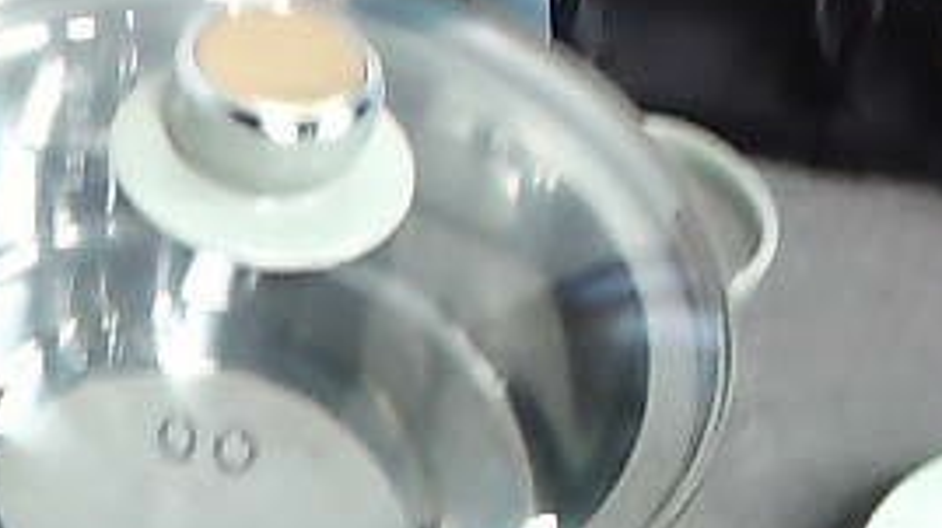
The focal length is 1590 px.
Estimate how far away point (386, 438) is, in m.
0.496
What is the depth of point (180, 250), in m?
0.364
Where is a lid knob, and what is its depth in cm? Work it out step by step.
Position in the image: (274, 110)
Opposite edges: (166, 99), (383, 99)
Apparent span = 383 - 166 = 217 px
True span ≈ 4.8 cm
Distance from the camera = focal length · true span / apparent span = 1590 · 4.8 / 217 = 35.2 cm
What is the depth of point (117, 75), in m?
0.463
